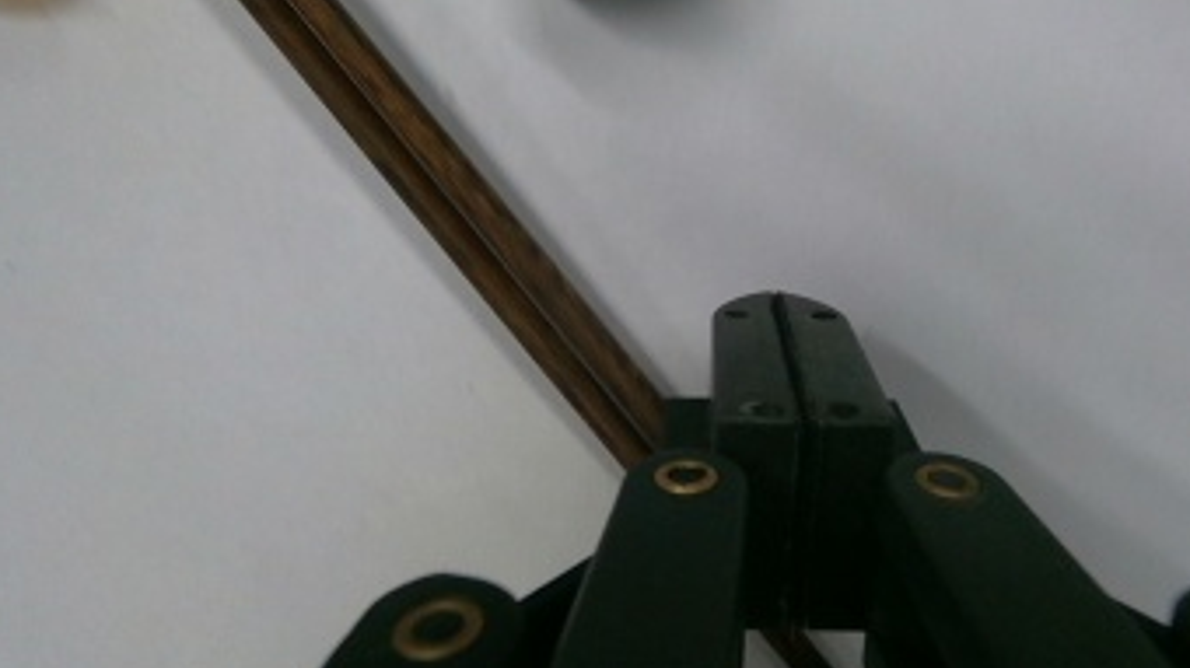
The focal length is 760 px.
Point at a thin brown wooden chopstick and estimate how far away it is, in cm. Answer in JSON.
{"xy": [621, 393], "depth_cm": 11.4}
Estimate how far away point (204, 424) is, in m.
0.115
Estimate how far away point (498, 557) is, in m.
0.107
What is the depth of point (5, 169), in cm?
12.9
